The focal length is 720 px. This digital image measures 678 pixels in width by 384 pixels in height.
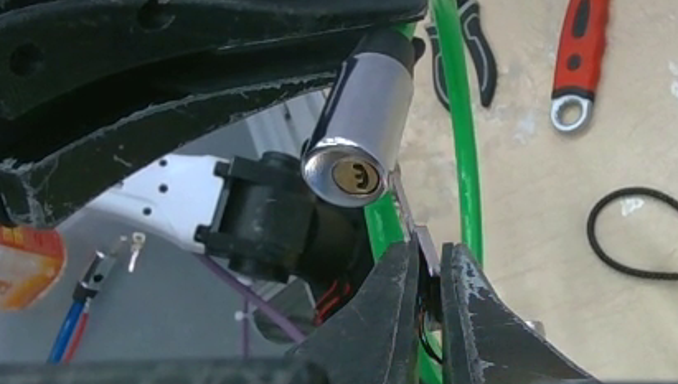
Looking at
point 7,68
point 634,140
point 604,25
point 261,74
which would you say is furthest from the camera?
point 604,25

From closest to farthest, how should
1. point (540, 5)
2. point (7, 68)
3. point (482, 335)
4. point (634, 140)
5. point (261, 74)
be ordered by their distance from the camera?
point (482, 335) → point (7, 68) → point (261, 74) → point (634, 140) → point (540, 5)

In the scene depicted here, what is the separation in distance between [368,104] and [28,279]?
0.752 meters

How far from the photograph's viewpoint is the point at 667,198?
465mm

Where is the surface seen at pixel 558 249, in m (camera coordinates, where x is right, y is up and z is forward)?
(0.160, -0.042, 0.509)

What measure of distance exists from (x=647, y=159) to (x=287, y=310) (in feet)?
1.054

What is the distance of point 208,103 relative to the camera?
0.675ft

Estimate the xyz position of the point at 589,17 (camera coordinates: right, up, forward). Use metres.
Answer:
(0.195, 0.136, 0.530)

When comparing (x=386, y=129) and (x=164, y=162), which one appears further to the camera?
(x=164, y=162)

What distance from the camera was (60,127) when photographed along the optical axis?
0.190m

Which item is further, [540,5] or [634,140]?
[540,5]

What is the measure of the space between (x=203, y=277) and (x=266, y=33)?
1.797 feet

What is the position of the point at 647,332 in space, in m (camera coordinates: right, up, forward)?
(0.203, -0.093, 0.454)

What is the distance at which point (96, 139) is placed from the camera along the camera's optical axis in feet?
0.630

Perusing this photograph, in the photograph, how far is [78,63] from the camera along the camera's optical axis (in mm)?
177

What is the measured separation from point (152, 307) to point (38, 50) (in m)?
0.615

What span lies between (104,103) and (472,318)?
0.434 ft

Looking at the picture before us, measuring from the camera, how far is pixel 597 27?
1.725ft

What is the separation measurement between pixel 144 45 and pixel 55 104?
2.6 centimetres

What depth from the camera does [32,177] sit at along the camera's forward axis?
0.599ft

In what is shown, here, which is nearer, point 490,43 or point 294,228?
point 294,228

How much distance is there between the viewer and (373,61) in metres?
0.189

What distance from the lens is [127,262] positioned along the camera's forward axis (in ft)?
2.618
